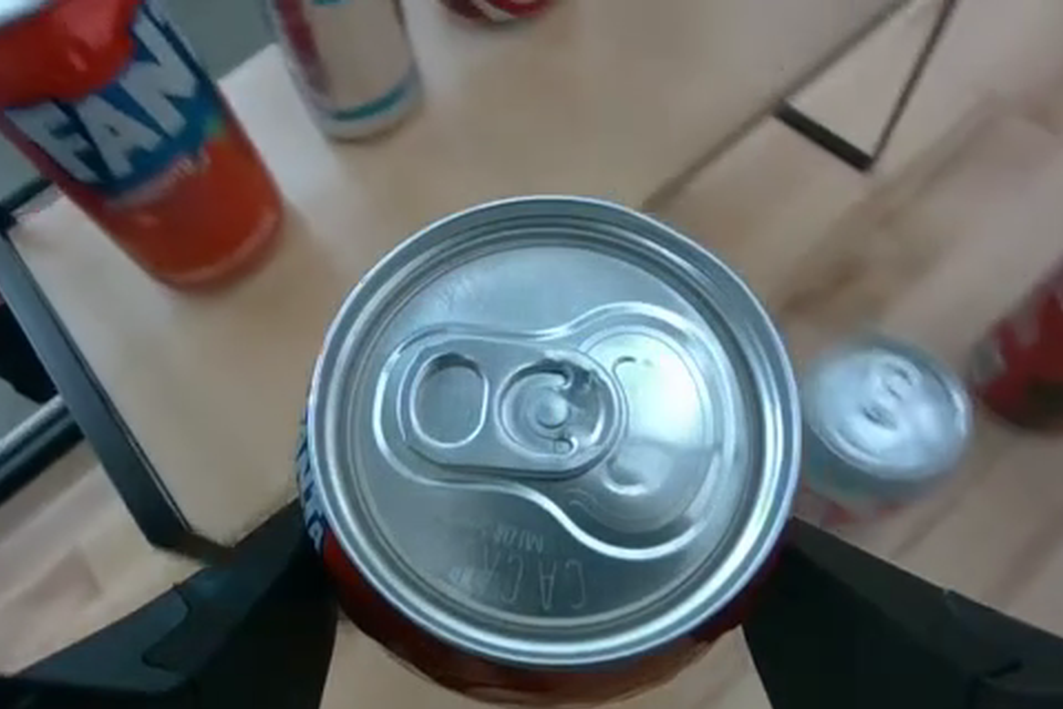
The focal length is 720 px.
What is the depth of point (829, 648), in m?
0.08
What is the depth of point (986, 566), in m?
0.34
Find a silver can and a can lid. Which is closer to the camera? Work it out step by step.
Silver can: pixel (886, 397), depth ≈ 25.4 cm
Can lid: pixel (556, 402), depth ≈ 8.7 cm
Comparison: 8.7 < 25.4
Answer: can lid
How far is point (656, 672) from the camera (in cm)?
8.2
